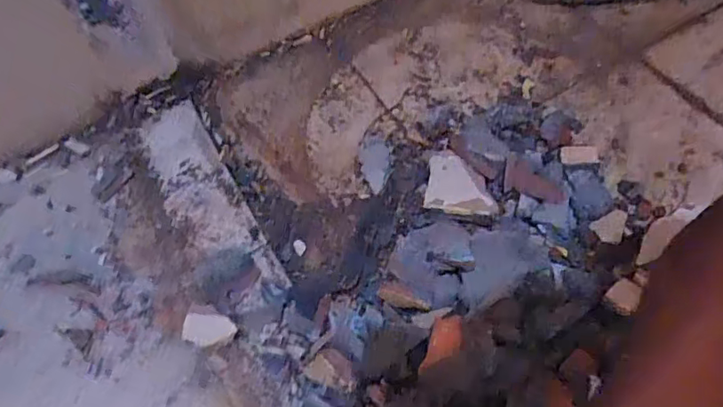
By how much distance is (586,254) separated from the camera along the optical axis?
60.8cm

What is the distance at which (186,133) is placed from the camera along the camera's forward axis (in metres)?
0.73

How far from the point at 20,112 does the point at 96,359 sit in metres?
0.32

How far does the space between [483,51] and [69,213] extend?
1.909ft

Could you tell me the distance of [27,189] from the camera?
68.7 cm

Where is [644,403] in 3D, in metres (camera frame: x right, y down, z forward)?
(0.201, 0.142, 0.395)

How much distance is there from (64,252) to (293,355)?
303 mm

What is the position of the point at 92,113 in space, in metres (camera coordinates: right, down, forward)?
(-0.352, -0.118, 0.727)

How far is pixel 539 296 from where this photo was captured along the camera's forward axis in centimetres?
57.2

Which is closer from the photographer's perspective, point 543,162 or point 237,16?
point 543,162

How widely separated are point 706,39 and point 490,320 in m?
0.53

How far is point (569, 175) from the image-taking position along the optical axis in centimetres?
65.3

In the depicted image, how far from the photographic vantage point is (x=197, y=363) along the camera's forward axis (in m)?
0.58

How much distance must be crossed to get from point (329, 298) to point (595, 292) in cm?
27.8

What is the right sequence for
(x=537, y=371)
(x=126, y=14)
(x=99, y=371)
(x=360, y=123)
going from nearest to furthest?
(x=537, y=371), (x=99, y=371), (x=126, y=14), (x=360, y=123)

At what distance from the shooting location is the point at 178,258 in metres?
0.64

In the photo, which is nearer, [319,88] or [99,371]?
[99,371]

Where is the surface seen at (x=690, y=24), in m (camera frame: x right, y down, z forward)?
(0.461, -0.251, 0.777)

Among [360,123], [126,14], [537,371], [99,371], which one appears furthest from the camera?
[360,123]

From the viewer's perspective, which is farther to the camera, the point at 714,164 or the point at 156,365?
the point at 714,164

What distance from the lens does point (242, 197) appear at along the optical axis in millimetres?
677

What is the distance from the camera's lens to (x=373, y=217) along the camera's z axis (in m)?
0.65

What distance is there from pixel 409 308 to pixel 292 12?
0.46 m
